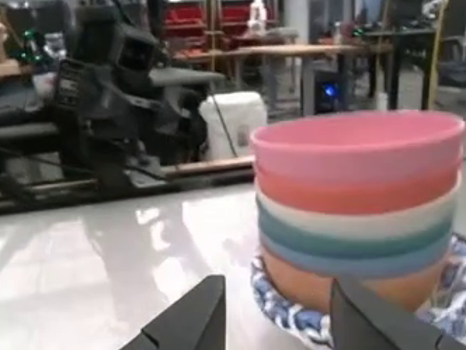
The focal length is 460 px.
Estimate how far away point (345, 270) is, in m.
0.288
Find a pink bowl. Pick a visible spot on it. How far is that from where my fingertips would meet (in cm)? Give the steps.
Where the fingertips would meet: at (276, 296), depth ≈ 10.9 cm
Pink bowl: at (397, 145), depth ≈ 26.0 cm
Forward = object depth − fingertip depth = 26.0 − 10.9 = 15.1 cm
Right of the fingertips ≈ 8.4 cm
Down from the fingertips ≈ -6.1 cm
Straight-line distance = √(forward² + right² + down²) = √(15.1² + 8.4² + (-6.1)²) = 18.3 cm
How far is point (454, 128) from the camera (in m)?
0.309
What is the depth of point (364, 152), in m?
0.259
